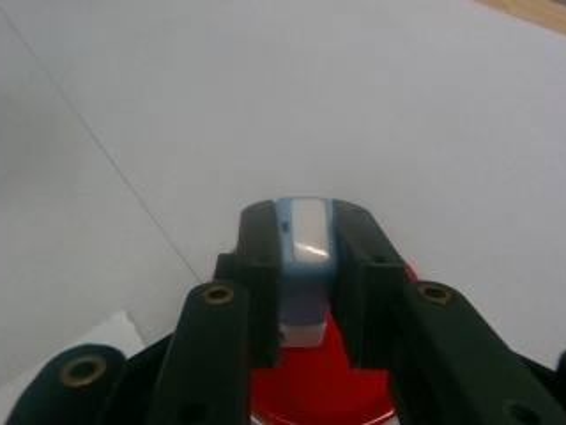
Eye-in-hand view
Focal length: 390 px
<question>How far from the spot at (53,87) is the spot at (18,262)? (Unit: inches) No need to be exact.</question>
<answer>That's roughly 5 in.</answer>
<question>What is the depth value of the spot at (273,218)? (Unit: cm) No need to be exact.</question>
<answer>It's roughly 9 cm from the lens.</answer>
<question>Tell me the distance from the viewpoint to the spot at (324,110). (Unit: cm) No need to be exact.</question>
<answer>Maybe 22 cm.</answer>
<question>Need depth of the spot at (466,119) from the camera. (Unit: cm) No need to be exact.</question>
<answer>Maybe 22 cm.</answer>
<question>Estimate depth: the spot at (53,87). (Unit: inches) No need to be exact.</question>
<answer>About 9 in from the camera.</answer>
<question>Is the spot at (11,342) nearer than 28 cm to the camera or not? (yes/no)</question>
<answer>Yes.</answer>
